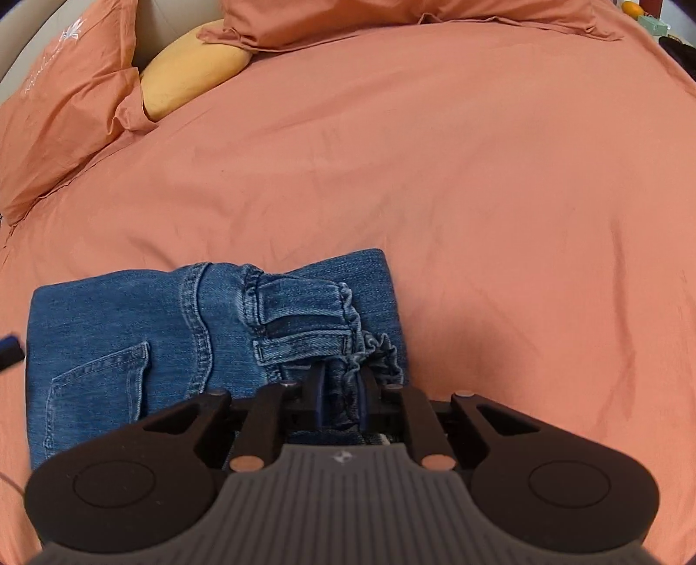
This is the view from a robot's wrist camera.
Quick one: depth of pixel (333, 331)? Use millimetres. 139 mm from the camera.
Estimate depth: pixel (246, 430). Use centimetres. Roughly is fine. 7 cm, roughly.
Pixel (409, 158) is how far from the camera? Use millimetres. It's about 229 mm away.
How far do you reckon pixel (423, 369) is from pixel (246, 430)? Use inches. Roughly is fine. Close to 5 in.
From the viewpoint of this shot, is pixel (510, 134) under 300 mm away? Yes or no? yes
